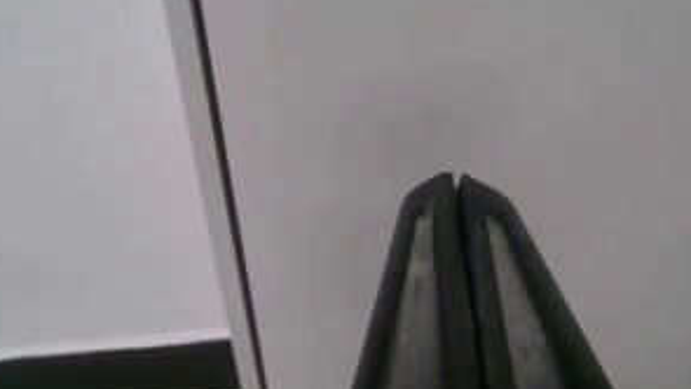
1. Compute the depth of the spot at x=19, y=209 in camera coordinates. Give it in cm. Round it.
Approximately 60 cm.
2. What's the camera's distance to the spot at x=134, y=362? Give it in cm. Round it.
It's 69 cm away.
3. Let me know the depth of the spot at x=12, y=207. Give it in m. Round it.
I'd estimate 0.60 m.
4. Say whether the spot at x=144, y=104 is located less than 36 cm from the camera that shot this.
no
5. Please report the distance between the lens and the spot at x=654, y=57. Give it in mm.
Looks like 275 mm.
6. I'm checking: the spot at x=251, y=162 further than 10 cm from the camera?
yes
